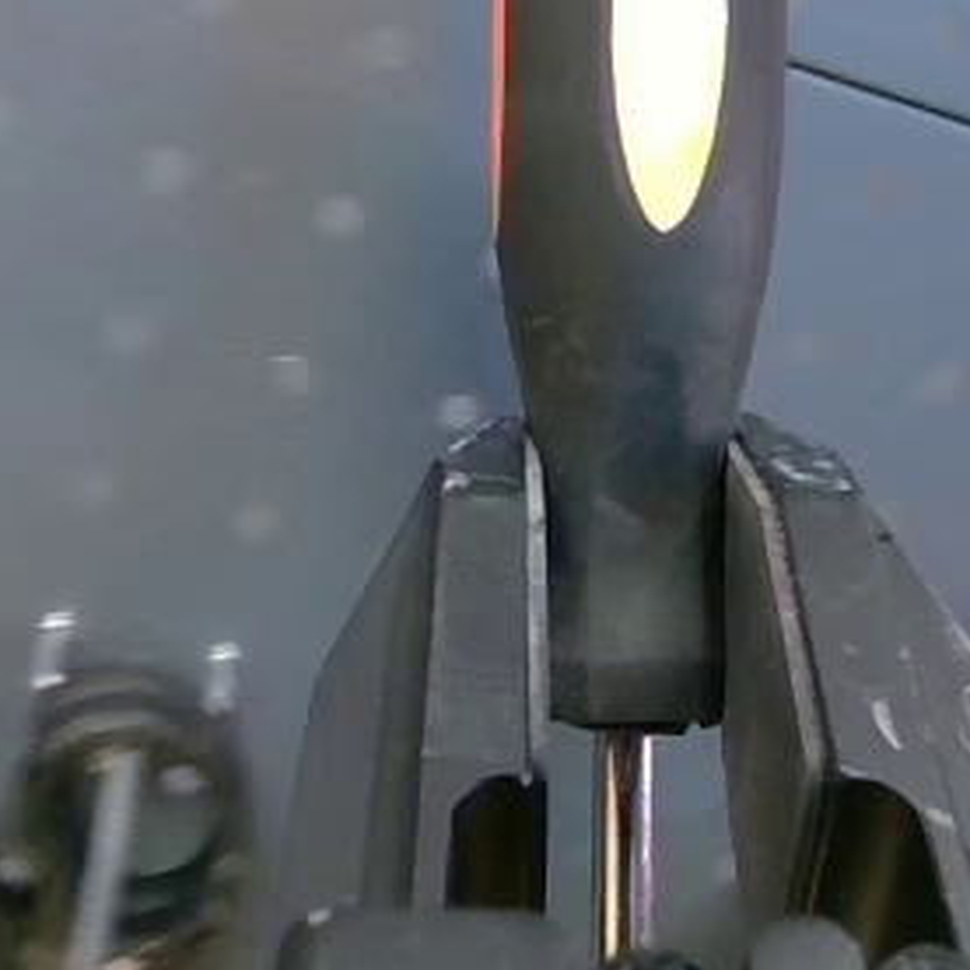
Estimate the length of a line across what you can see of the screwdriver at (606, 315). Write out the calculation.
Real span ≈ 2.1 cm
Edge pixels: (506, 315), (758, 315)
Apparent span = 758 - 506 = 252 px
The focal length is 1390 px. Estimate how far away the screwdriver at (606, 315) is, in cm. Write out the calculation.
Depth = focal length · real span / apparent span = 1390 · 2.1 / 252 = 11.6 cm
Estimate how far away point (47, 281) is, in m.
0.189
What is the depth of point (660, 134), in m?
0.108
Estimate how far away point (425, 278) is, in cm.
19.7
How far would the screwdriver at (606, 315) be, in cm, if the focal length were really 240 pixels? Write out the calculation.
Depth = focal length · real span / apparent span = 240 · 2.1 / 252 = 2.0 cm
